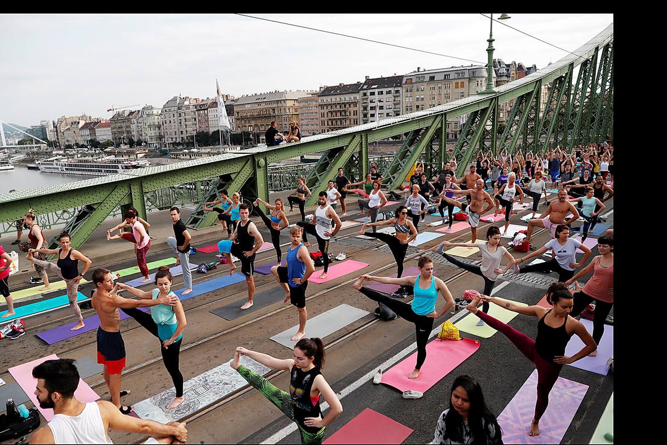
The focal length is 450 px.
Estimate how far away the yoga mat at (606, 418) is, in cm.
309.2
